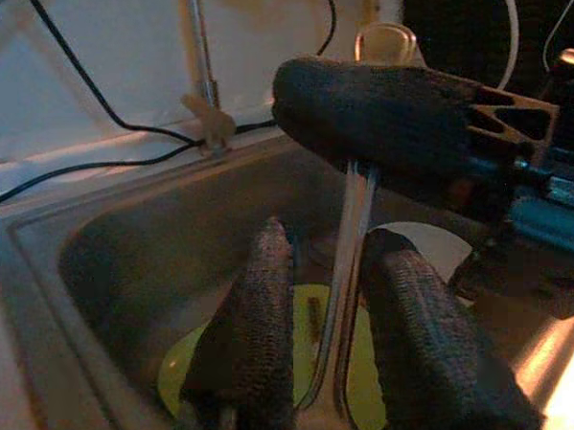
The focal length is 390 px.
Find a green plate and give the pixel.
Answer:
(369,397)

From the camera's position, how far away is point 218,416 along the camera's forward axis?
5.7 cm

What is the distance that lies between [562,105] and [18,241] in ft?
1.275

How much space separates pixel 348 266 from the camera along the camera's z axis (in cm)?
9.7

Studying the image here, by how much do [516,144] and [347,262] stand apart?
1.92 inches

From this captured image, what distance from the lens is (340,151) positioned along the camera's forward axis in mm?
108

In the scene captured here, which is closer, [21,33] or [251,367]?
[251,367]

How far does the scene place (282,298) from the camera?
0.233 feet

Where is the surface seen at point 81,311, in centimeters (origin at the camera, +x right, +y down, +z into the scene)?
(-13.7, 6.5, 26.1)

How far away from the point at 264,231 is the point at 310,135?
33 mm

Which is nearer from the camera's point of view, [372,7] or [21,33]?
[21,33]

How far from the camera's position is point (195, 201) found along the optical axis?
45.6 cm

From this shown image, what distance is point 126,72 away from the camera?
0.467m

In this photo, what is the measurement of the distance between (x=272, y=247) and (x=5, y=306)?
0.840 ft

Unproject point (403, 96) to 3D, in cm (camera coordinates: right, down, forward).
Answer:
(2.9, -3.0, 9.7)

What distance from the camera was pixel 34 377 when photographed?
20.5 centimetres

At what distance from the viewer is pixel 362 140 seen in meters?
0.101

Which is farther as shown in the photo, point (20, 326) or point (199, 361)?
point (20, 326)
